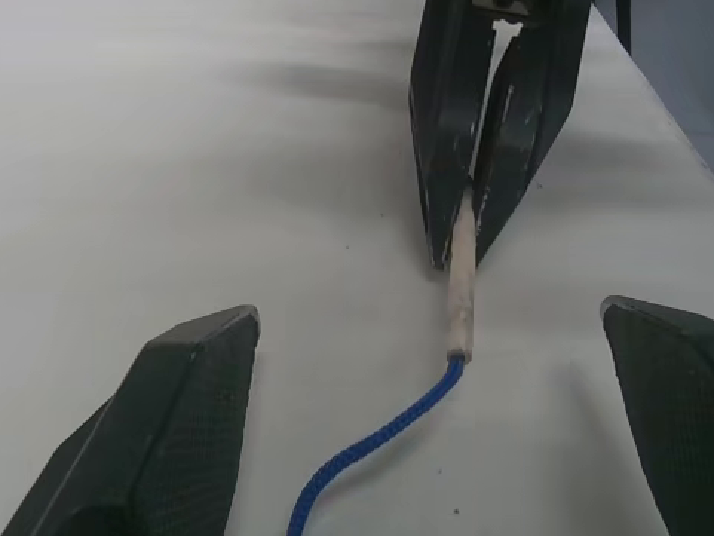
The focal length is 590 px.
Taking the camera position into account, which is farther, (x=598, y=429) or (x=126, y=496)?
(x=598, y=429)

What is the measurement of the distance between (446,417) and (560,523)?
0.082 ft

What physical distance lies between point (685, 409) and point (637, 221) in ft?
0.252

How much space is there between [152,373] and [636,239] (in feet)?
0.368

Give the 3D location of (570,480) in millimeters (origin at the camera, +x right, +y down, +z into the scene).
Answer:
(36, 36, 97)

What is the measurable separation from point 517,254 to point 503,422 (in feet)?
0.133

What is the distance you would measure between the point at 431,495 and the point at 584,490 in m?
0.026

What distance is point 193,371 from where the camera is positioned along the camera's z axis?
0.235ft

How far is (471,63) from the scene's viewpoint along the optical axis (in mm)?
125

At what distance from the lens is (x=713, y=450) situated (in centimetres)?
6.7

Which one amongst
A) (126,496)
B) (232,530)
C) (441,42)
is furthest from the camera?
(441,42)

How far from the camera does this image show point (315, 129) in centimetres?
15.7

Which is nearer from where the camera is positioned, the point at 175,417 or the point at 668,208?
the point at 175,417

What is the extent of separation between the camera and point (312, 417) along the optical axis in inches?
4.02

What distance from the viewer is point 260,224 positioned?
0.439 feet

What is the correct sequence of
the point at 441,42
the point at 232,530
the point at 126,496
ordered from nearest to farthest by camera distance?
the point at 126,496, the point at 232,530, the point at 441,42

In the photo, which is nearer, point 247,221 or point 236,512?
point 236,512

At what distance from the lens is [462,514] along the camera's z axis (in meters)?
0.095

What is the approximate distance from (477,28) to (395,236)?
4.8cm

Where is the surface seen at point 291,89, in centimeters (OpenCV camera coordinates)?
(-1.9, -5.2, 17.1)

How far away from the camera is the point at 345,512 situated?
95 millimetres

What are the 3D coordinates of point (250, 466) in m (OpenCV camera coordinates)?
(-0.017, 0.033, 0.097)

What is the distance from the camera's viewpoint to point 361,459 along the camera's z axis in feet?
0.327
